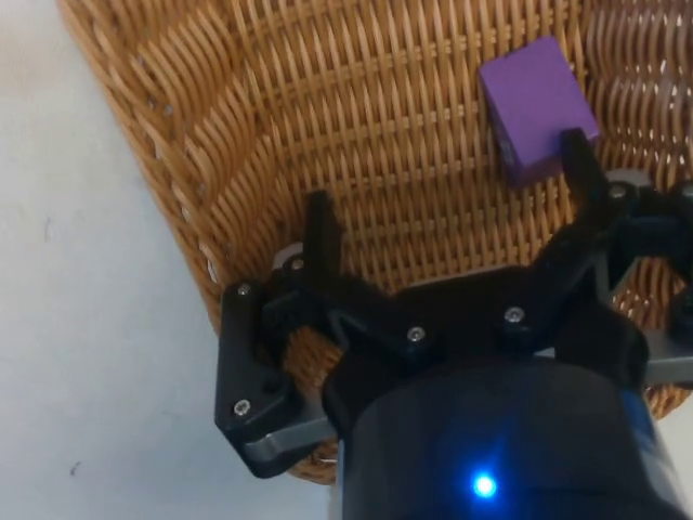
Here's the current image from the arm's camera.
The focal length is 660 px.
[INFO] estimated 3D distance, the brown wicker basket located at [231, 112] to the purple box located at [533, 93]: 11 cm
